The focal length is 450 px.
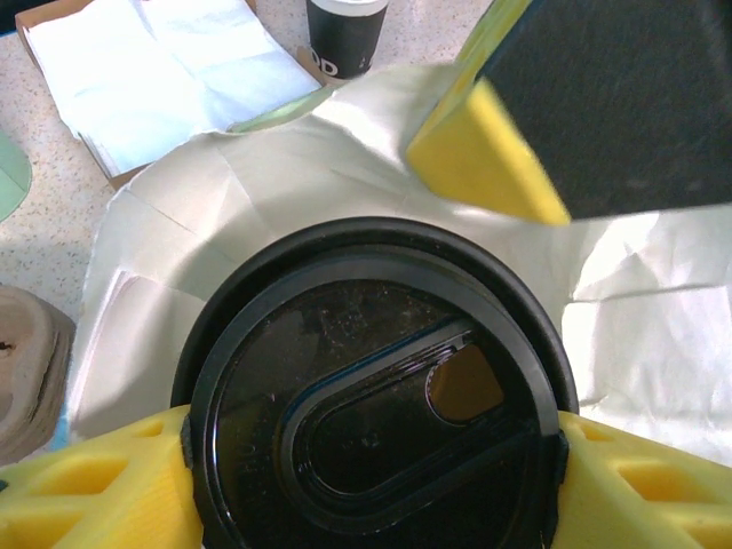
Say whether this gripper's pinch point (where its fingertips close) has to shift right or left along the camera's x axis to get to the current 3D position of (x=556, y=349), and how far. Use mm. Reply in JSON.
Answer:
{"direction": "right", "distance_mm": 37}

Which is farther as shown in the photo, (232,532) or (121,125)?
(121,125)

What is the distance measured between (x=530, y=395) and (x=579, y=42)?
5.9cm

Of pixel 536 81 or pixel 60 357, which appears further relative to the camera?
pixel 60 357

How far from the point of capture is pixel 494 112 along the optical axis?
8.0cm

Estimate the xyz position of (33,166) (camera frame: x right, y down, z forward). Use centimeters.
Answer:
(-30.6, -9.9, 40.6)

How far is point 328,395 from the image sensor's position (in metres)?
0.08

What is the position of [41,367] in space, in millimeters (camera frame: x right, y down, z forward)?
(-195, 56, 265)

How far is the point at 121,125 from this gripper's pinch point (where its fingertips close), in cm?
39.2

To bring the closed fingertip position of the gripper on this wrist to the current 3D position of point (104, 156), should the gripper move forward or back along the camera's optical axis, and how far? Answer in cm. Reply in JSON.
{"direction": "forward", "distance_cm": 26.9}

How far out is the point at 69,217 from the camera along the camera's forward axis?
0.39 metres

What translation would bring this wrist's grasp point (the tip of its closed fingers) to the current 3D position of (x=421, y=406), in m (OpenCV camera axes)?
(0.009, -0.009, -0.008)

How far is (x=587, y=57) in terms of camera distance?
7.0 cm

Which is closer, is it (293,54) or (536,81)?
(536,81)

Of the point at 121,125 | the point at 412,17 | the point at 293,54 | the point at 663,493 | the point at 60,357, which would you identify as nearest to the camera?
the point at 663,493

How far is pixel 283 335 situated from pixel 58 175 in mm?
430

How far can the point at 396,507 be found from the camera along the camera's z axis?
0.08 meters

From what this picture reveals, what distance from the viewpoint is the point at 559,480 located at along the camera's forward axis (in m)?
0.08

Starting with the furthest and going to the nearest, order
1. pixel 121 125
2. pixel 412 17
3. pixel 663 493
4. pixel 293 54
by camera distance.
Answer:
pixel 412 17 > pixel 293 54 > pixel 121 125 > pixel 663 493

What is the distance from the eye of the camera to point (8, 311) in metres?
0.28

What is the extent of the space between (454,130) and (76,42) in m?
0.46

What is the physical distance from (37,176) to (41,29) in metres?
0.14

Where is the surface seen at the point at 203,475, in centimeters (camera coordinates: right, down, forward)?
(-3.1, 3.9, 8.5)

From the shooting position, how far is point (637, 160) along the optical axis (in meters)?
0.08

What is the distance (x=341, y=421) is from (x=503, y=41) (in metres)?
0.07

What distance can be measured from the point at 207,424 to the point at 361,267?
0.04 metres

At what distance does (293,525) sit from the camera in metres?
0.08
